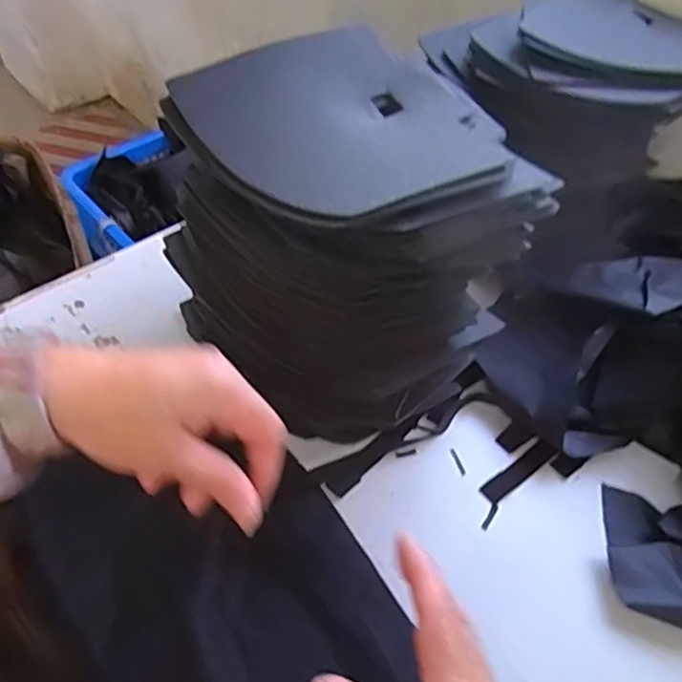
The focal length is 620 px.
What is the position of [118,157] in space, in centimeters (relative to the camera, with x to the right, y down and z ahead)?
(-37.6, -31.1, 104.3)

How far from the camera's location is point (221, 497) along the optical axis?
1.005ft

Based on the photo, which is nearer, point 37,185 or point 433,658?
point 433,658

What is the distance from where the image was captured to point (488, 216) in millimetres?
415

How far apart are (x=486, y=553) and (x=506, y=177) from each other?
316mm

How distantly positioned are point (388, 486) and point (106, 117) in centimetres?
191.1

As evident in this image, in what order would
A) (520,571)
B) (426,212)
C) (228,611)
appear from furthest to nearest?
(520,571) > (228,611) > (426,212)

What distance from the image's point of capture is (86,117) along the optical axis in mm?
2023

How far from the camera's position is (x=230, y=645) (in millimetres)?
445

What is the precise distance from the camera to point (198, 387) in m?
0.30

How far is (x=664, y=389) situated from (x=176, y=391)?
0.47 meters

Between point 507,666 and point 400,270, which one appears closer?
point 400,270

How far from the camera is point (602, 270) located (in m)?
0.64

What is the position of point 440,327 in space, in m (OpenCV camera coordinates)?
(0.081, -0.011, 0.497)

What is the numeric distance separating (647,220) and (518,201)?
47.4 cm

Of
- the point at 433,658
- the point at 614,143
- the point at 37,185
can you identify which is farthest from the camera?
the point at 37,185

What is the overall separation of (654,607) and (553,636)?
0.08 metres

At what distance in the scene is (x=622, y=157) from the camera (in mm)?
695

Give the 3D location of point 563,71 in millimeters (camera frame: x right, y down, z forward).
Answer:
(233, -283, 647)

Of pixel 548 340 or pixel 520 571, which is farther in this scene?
pixel 548 340

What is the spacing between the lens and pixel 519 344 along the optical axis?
626mm

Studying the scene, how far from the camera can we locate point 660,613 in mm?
488

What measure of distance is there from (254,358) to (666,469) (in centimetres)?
41.1
